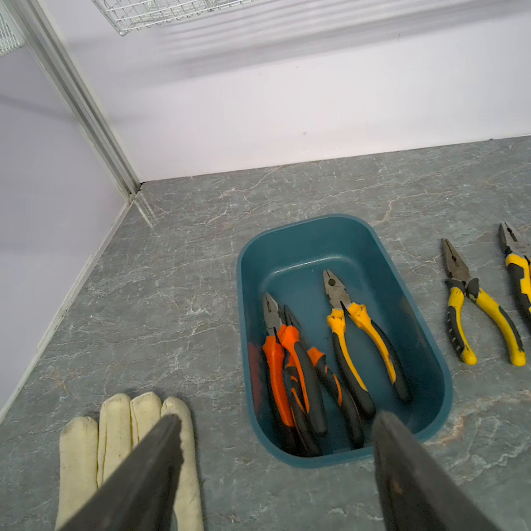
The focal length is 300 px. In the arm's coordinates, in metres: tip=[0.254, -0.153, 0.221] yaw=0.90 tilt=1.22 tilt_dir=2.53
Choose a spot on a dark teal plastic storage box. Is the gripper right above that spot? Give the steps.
Dark teal plastic storage box: pixel (305, 253)
Going straight down, the gripper lands at: (311, 510)
Offset right in the image ≈ 0.018 m (measured parallel to the ground, though from here the point appears left of the landing spot)
Offset up in the image ≈ 0.256 m
Image right, in the arm's axes = (cos(yaw), sin(yaw)) = (cos(0.90), sin(0.90)) = (0.622, 0.783)
Image up, in the arm's axes = (-sin(yaw), cos(yaw)) = (-0.783, 0.622)
Move = offset right · image right + offset up · image up = 0.018 · (0.622, 0.783) + 0.256 · (-0.783, 0.622) = (-0.189, 0.173) m
Goal = tip + move = (0.254, -0.153) + (-0.189, 0.173) = (0.065, 0.020) m
Length of the move = √((-0.189)² + 0.173²) = 0.256 m
Lined up (within 0.02 m)? 0.256 ≥ 0.02, so no
